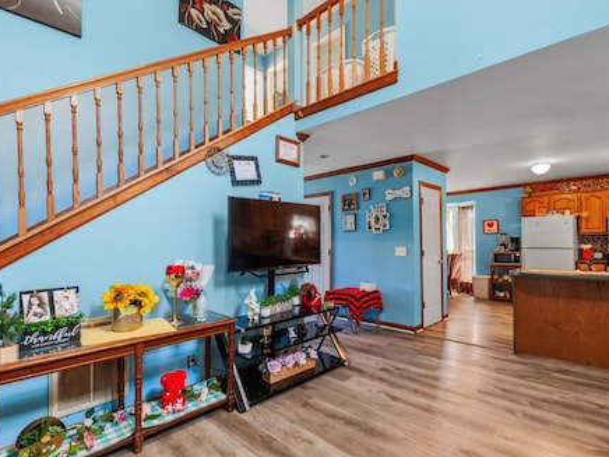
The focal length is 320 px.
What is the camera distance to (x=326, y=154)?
4.24 meters

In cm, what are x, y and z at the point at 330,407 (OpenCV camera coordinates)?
(20, 130, 228)

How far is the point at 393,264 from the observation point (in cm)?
434

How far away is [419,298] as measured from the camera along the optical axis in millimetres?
4179

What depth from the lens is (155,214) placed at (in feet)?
7.99

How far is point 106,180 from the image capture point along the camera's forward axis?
9.53 feet

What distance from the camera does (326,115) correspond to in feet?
10.3

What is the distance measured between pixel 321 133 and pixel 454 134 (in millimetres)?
1421

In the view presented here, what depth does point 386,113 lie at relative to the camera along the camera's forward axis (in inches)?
114

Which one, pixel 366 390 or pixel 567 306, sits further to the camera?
pixel 567 306

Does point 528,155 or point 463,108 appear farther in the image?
point 528,155

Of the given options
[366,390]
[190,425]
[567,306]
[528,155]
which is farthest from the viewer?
[528,155]

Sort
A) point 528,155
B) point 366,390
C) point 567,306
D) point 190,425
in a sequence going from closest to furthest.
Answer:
point 190,425
point 366,390
point 567,306
point 528,155

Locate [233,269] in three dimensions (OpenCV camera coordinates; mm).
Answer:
(-528, 322, 2544)

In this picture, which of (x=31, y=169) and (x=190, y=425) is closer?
(x=190, y=425)

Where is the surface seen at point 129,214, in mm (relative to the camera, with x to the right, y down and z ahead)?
(-1178, -87, 2312)

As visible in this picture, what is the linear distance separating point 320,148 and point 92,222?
2.59 m

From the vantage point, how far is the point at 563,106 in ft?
8.75

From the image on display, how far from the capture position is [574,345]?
2933 mm

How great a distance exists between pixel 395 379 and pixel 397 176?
261 cm

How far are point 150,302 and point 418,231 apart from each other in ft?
10.9

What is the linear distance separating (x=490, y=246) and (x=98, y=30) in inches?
278

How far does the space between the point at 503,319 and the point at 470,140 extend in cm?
284
